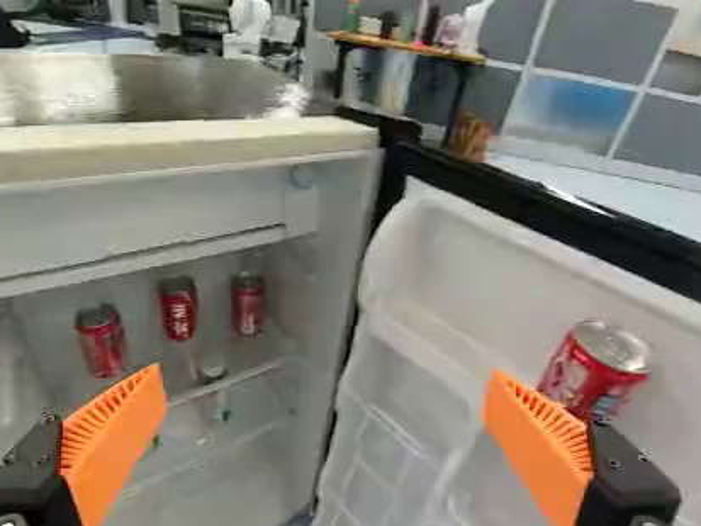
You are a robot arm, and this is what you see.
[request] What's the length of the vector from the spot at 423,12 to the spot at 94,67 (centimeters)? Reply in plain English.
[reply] The spot at 423,12 and the spot at 94,67 are 310.4 centimeters apart.
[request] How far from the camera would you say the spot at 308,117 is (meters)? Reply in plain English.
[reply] The depth of the spot at 308,117 is 0.421 meters.
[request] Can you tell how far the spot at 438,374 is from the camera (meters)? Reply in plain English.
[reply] In this image, the depth of the spot at 438,374 is roughly 0.395 meters.
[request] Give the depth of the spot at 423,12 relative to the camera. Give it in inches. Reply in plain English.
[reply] The estimated depth of the spot at 423,12 from the camera is 119.6 inches.
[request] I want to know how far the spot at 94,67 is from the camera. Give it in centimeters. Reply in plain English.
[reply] In camera coordinates, the spot at 94,67 has a depth of 47.7 centimeters.
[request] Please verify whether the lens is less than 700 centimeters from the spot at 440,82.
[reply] yes
